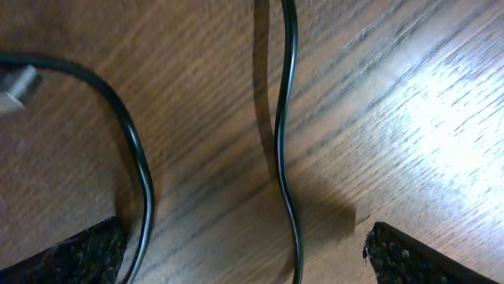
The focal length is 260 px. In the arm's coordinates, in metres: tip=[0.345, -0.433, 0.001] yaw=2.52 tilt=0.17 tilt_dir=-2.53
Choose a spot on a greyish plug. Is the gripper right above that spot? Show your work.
Greyish plug: at (15, 83)
Going straight down, the gripper lands at: (249, 223)
Gap right in the image ≈ -0.074 m
Gap up in the image ≈ 0.054 m
Image right, in the arm's axes = (cos(yaw), sin(yaw)) = (cos(2.52), sin(2.52)) = (-0.813, 0.582)
Image up, in the arm's axes = (-sin(yaw), cos(yaw)) = (-0.582, -0.813)
Move = gap right × image right + gap up × image up = -0.074 × (-0.813, 0.582) + 0.054 × (-0.582, -0.813) = (0.029, -0.087) m
Target = tip + move = (0.345, -0.433) + (0.029, -0.087) = (0.374, -0.520) m
Distance to move = √(0.029² + (-0.087)²) = 0.092 m
Lined up (within 0.02 m)? 0.092 ≥ 0.02, so no
